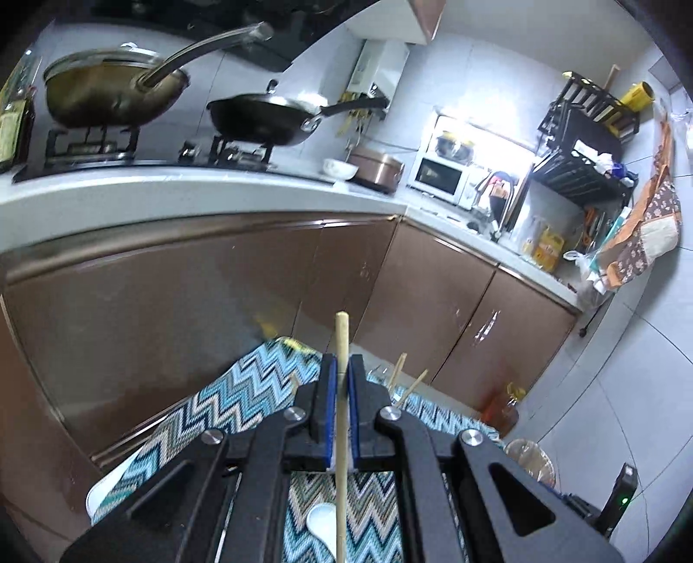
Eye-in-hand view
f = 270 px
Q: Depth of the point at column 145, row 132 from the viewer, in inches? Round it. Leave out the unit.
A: 20
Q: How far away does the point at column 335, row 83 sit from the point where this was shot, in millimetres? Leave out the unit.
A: 1054
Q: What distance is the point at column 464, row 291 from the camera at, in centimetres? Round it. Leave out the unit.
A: 101
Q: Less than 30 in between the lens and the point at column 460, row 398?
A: No
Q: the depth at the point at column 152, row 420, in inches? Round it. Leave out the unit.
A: 12
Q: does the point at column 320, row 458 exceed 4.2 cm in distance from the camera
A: Yes
